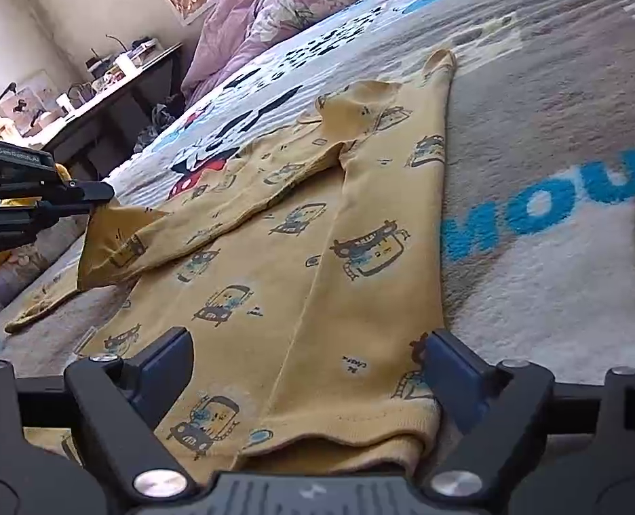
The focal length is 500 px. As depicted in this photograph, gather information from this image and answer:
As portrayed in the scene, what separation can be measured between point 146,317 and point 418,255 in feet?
0.58

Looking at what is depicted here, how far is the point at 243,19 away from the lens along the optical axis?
1.58m

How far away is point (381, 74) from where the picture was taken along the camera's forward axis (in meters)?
0.45

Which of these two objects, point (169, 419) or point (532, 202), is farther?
point (169, 419)

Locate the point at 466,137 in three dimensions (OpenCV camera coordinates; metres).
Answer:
(0.080, -0.063, 0.257)

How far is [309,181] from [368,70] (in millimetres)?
224

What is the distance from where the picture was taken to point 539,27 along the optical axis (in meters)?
0.33

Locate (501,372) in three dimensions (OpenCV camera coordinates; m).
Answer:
(0.036, 0.023, 0.095)

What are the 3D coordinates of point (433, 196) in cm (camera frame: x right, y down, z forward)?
(5.1, -2.7, 21.9)

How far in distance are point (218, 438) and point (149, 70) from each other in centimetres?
202.4

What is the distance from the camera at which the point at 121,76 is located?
1.86 metres

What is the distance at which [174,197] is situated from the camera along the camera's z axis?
0.50 metres

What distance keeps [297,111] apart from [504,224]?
363 millimetres

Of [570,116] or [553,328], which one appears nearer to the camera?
[553,328]

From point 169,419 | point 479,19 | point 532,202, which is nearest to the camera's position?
point 532,202

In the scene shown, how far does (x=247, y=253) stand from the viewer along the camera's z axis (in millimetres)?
280

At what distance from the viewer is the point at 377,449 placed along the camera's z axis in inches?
5.14

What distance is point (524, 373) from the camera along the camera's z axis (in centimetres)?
9.1

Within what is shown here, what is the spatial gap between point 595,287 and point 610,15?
250mm

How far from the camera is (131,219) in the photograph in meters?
0.36

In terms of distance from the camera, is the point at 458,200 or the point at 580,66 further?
the point at 580,66

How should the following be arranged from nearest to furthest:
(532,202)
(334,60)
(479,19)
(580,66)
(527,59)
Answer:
(532,202) → (580,66) → (527,59) → (479,19) → (334,60)

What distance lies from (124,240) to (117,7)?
2.12 m
